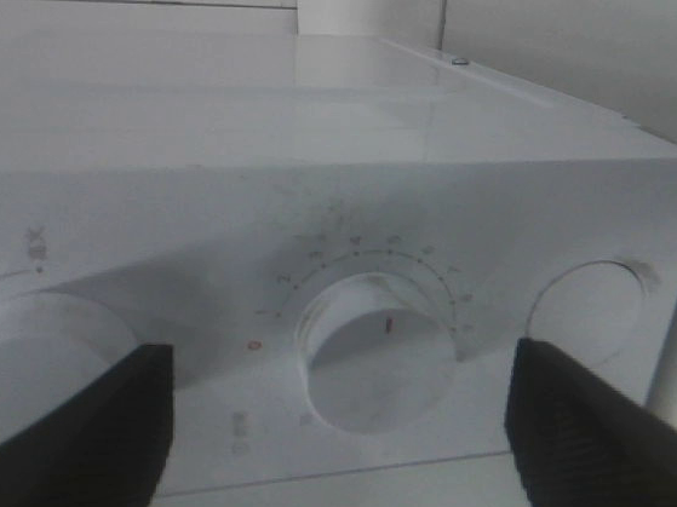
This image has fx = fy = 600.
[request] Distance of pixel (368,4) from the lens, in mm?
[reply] 536 millimetres
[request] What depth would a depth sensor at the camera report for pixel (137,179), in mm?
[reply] 129 millimetres
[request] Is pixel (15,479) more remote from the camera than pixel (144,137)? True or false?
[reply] false
